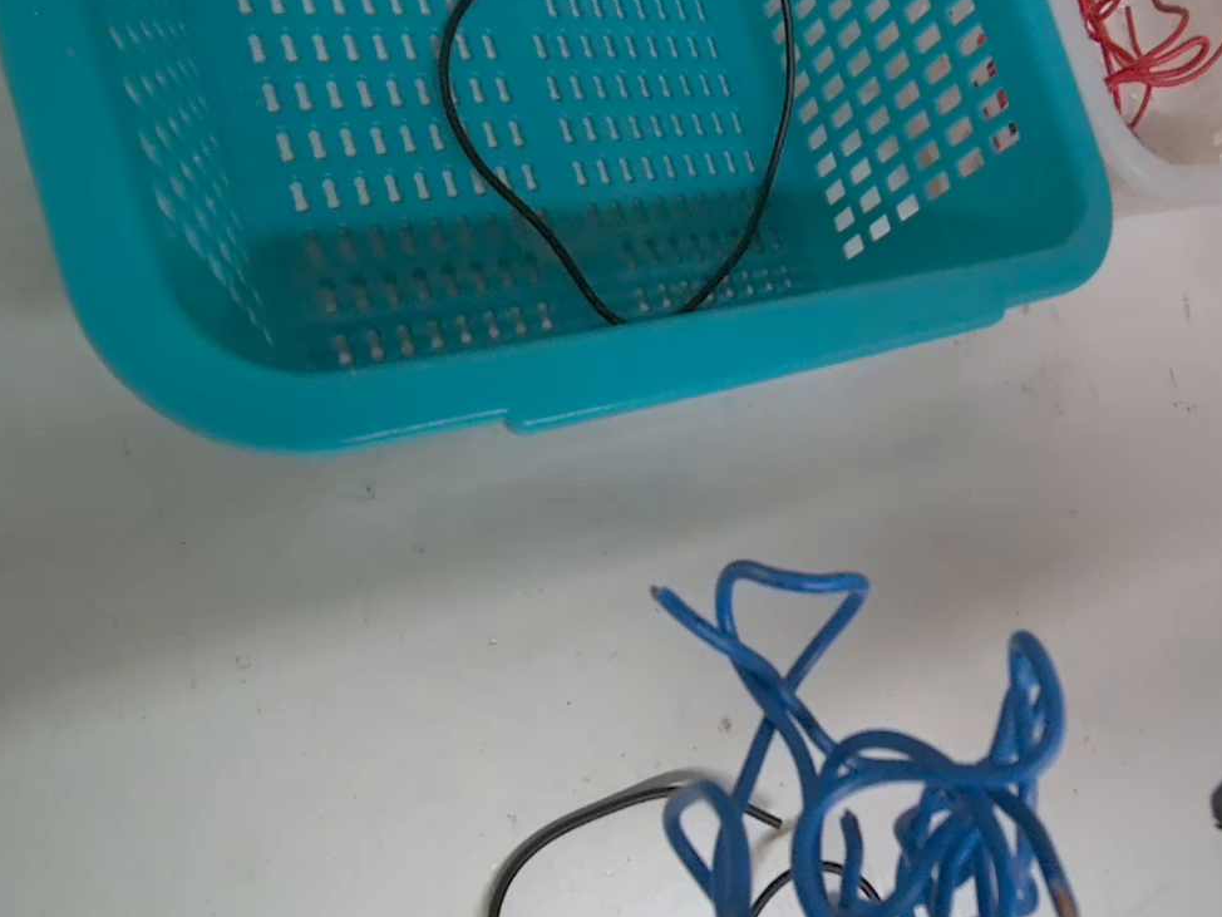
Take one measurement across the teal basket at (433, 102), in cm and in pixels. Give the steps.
True size ≈ 25.9 cm
Edge pixels: (15, 102), (1080, 102)
Size in the image = 1080 - 15 = 1065 px
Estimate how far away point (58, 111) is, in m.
0.136
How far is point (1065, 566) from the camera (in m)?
0.362
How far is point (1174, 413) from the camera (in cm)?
41.7
